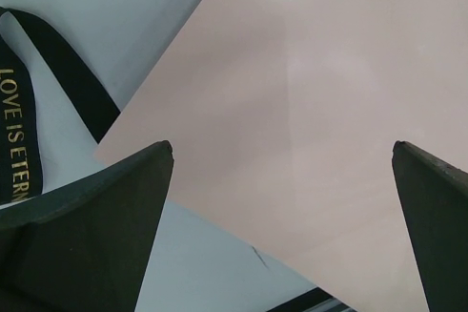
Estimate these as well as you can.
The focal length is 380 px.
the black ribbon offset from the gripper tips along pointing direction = 0.04 meters
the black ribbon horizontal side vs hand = left
